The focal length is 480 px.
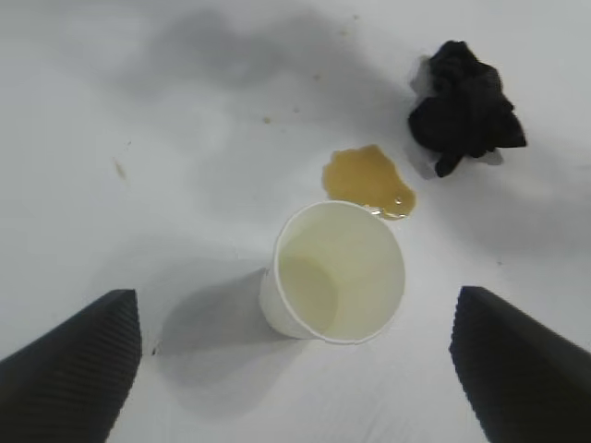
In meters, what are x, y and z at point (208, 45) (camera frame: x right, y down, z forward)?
(-0.068, -0.118, 0.348)

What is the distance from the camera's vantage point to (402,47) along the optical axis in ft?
1.344

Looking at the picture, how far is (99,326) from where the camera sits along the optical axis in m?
0.099

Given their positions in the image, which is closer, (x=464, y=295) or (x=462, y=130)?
(x=464, y=295)

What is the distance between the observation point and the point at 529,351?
8.9 centimetres

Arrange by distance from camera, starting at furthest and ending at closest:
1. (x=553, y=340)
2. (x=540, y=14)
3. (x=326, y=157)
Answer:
(x=540, y=14)
(x=326, y=157)
(x=553, y=340)

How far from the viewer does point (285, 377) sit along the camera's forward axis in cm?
27.4

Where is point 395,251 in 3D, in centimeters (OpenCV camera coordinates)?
(4.8, 2.2, 23.9)

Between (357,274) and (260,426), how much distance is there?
0.322 feet

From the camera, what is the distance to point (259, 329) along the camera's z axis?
28.0 cm

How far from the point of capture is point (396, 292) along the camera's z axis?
0.233m

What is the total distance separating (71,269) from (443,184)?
262 mm

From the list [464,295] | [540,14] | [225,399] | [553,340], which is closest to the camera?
[553,340]

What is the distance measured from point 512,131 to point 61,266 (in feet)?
1.070

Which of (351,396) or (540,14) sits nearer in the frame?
(351,396)

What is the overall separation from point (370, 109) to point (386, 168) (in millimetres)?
52

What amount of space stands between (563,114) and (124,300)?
1.464 ft

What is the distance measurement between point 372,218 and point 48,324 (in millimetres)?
175

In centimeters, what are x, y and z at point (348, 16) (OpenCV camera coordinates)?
(4.0, -16.3, 40.5)

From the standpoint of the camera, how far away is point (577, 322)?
355 mm

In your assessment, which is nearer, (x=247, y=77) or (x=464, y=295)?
(x=464, y=295)

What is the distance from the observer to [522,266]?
1.177ft

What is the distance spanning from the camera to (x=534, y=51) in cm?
46.3
